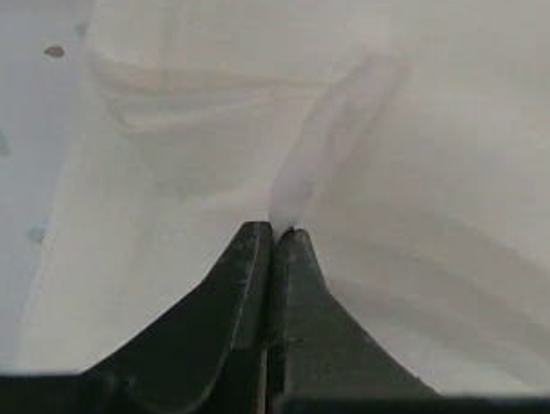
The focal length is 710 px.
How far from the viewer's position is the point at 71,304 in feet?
0.667

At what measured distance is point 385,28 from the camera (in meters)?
0.156

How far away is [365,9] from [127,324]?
0.107 meters

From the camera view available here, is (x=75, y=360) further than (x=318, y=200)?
Yes

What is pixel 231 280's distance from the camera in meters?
0.111

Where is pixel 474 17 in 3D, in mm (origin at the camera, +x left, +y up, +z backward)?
(-44, 42, -151)

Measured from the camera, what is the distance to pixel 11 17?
0.176 m

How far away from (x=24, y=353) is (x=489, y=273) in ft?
0.437

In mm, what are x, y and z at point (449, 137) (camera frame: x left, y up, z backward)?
(-40, 16, -161)

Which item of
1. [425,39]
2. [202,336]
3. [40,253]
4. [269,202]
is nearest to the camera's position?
[202,336]

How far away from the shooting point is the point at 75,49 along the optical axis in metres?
0.176

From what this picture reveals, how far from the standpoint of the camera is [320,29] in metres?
0.160

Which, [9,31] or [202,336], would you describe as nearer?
[202,336]

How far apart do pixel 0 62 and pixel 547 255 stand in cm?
14.3

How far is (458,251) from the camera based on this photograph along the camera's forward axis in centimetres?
16.9

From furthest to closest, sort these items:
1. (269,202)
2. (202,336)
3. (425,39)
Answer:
(269,202) > (425,39) > (202,336)

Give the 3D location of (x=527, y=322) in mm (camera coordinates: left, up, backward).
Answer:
(-61, -28, -172)

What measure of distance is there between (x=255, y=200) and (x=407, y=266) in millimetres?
41

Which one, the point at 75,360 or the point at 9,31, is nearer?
the point at 9,31

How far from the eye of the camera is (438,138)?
0.162 meters

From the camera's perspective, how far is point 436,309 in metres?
0.177

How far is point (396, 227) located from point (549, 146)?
0.040 metres
